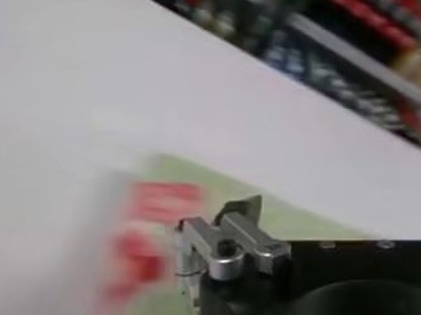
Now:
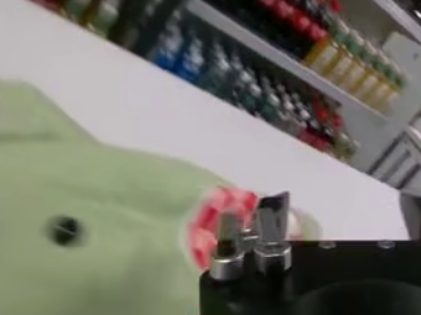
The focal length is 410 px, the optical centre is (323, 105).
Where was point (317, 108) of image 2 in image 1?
[403, 111]
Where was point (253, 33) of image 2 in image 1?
[346, 43]
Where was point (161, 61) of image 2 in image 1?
hidden
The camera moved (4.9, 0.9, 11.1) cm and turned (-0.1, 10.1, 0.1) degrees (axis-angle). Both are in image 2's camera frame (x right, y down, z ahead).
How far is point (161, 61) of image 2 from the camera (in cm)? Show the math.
Same point in image 1: hidden, so can't triangulate
Depth ~ 116.6 cm
